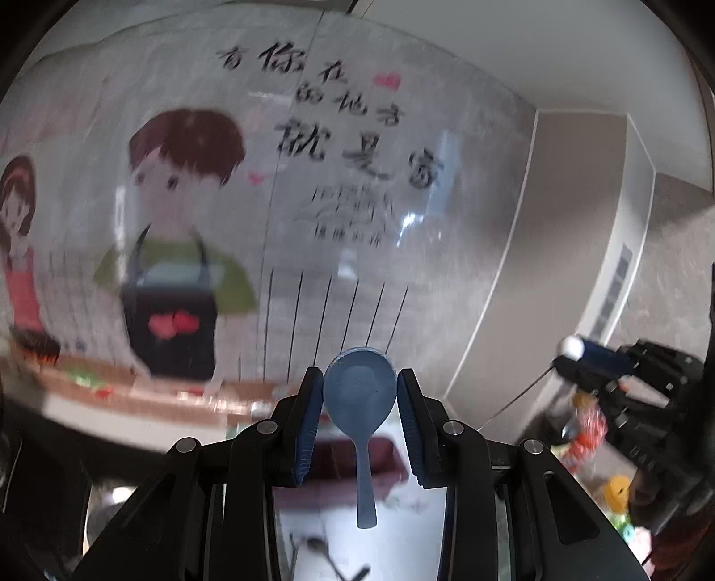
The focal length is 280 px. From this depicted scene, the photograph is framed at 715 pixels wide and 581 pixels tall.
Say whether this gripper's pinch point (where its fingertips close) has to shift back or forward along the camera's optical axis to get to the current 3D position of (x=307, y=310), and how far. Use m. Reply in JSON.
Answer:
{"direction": "forward", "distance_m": 0.263}

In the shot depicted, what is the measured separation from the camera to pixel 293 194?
31.7 cm

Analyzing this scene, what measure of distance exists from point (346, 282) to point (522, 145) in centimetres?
39.7

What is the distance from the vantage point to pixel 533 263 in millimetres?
388

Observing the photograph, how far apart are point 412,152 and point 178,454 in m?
0.390

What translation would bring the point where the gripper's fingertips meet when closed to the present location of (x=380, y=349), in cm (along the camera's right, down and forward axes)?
(3.7, 4.6, 33.3)

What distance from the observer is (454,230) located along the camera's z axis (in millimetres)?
402

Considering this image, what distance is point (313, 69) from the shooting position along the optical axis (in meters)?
0.247

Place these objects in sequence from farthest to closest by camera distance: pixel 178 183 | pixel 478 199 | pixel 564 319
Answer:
pixel 478 199 → pixel 564 319 → pixel 178 183

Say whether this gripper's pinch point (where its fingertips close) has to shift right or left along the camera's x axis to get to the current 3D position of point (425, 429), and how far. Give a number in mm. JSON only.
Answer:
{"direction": "right", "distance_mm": 20}

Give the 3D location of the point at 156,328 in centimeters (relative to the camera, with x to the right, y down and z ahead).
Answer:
(-30.7, 3.9, 33.3)

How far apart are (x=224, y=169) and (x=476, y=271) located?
0.423m

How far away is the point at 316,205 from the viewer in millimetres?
331

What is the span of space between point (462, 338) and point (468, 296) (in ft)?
0.309

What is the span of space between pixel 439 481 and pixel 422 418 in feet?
0.076

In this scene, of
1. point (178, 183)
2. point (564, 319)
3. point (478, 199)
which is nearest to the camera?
point (178, 183)

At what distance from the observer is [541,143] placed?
0.346 m

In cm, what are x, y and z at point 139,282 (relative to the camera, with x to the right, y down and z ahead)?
(-31.1, -2.9, 29.8)

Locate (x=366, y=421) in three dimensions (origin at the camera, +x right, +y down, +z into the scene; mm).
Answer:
(4, 55, 119)

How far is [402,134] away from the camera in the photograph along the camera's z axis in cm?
31.6

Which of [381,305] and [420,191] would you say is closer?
[420,191]

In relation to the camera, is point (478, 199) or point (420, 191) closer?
point (420, 191)

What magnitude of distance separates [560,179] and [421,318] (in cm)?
34.4

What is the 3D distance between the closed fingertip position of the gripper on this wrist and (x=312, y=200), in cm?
26.2

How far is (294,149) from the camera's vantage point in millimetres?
291

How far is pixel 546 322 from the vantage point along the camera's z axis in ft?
1.173

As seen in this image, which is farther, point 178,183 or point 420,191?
point 420,191
